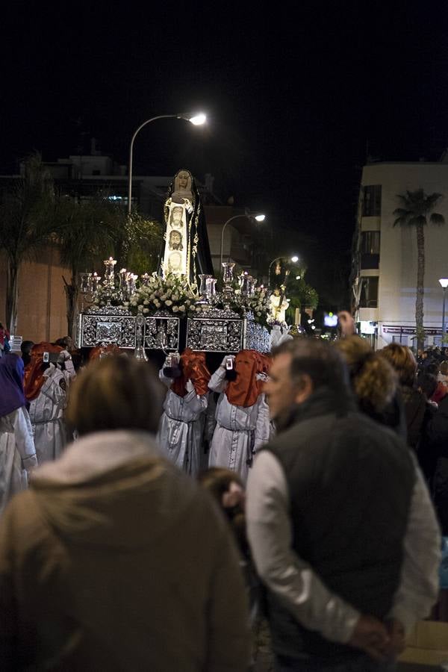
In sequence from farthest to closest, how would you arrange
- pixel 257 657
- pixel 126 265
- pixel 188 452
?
pixel 126 265 → pixel 188 452 → pixel 257 657

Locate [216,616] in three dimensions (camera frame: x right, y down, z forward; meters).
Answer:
(-0.02, 0.78, 2.39)

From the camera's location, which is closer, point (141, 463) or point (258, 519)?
point (141, 463)

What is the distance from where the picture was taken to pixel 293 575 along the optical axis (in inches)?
115

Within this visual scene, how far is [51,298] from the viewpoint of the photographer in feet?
102

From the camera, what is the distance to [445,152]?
68562 millimetres

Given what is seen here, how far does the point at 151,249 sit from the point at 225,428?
12126 millimetres

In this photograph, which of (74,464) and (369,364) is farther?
(369,364)

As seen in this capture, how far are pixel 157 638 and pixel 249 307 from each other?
11.6 meters

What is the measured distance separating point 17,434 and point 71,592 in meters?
6.43

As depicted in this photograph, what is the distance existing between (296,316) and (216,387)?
194ft

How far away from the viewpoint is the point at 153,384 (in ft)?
8.52

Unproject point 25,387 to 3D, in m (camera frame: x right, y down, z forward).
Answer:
(-2.51, 0.66, 10.86)

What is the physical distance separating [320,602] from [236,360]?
25.6 feet

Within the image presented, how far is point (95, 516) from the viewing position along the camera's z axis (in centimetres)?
224

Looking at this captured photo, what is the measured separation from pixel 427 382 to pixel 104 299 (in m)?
6.39

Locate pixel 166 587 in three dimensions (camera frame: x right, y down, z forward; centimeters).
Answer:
(-16, 68, 232)

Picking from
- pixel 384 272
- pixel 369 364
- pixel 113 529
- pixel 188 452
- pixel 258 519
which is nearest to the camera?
pixel 113 529

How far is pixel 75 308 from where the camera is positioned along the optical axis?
25453 mm

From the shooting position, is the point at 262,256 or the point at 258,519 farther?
the point at 262,256

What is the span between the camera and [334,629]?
2.95m

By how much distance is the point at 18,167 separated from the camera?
169ft

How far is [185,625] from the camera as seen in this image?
7.73ft
